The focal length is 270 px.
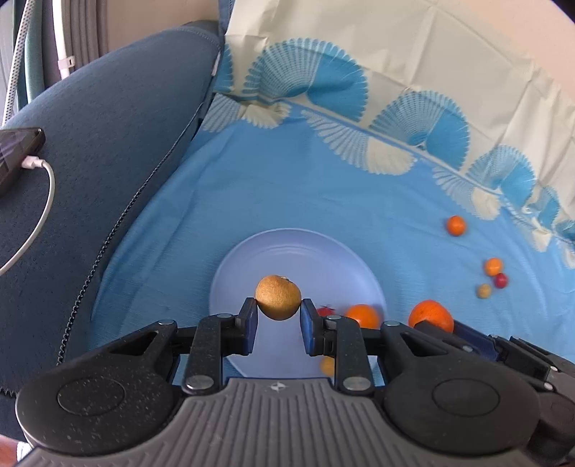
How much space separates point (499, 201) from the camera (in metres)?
0.528

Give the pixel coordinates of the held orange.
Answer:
(431, 314)

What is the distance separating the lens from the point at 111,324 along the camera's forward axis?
0.224 m

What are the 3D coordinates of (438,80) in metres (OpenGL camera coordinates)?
(0.337, 0.343, -0.422)

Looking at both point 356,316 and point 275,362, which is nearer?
point 275,362

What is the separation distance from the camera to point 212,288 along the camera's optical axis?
0.824 feet

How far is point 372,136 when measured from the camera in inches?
20.36

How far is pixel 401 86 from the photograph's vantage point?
446mm

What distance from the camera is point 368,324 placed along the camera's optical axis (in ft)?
0.865

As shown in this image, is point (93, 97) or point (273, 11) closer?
point (93, 97)

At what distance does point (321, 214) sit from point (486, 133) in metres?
0.512

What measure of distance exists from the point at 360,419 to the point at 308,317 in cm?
6.8

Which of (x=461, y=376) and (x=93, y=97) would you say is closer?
(x=461, y=376)

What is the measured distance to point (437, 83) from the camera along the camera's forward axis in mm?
427

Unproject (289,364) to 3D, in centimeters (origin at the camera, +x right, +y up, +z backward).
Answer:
(0.9, -12.2, -24.5)

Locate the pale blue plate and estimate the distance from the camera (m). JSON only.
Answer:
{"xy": [287, 247], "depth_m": 0.318}

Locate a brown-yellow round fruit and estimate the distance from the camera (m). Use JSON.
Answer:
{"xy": [277, 296], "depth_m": 0.134}

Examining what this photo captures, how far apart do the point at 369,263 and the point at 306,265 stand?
9.6 cm

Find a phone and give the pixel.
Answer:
(18, 150)

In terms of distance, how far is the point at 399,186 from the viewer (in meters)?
0.460

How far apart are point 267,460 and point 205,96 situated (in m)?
0.527
